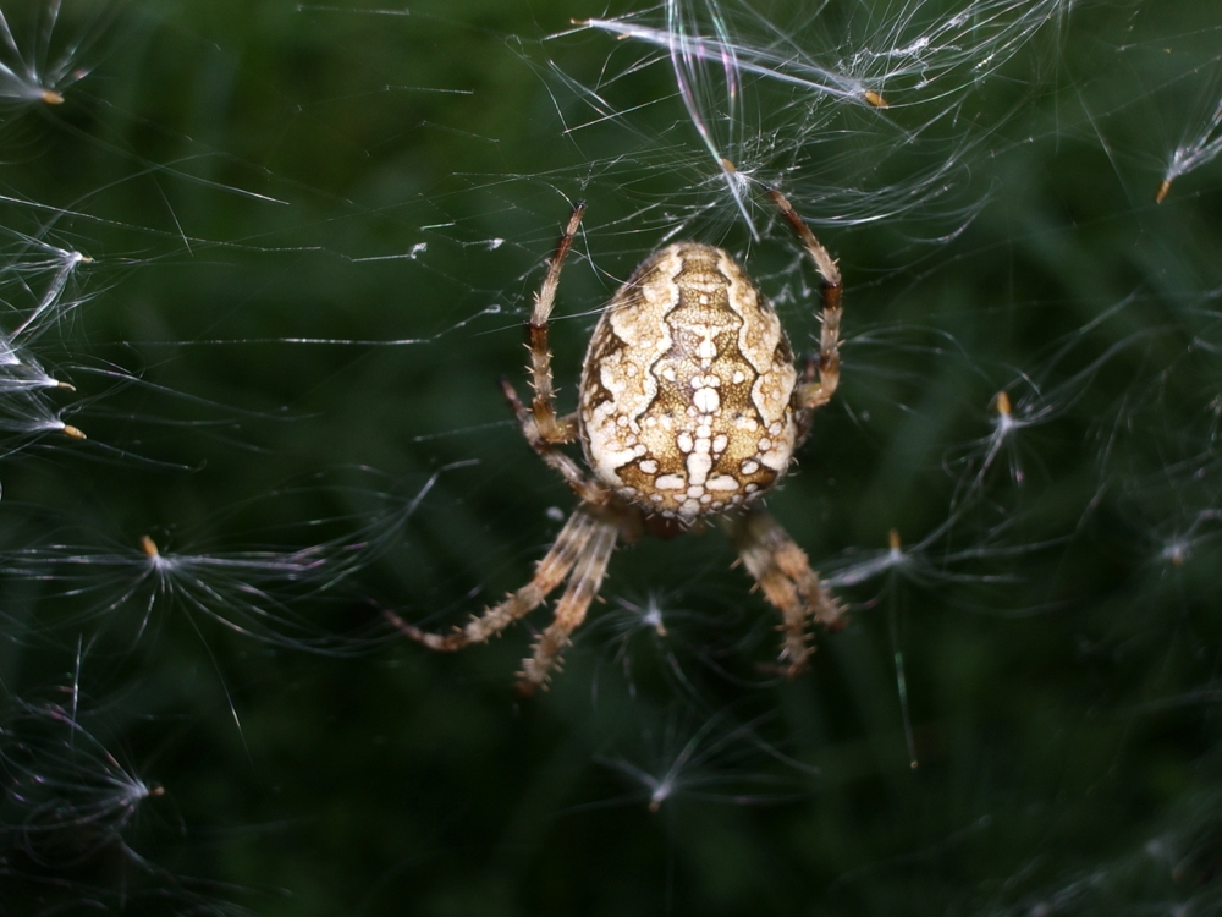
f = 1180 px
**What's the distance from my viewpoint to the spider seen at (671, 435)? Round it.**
approx. 5 cm

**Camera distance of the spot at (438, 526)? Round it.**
approx. 6 cm

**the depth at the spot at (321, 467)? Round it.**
approx. 6 cm

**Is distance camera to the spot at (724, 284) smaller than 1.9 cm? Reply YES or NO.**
NO

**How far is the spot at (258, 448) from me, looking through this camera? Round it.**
approx. 6 cm

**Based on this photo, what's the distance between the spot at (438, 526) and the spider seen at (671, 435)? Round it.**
approx. 2 cm

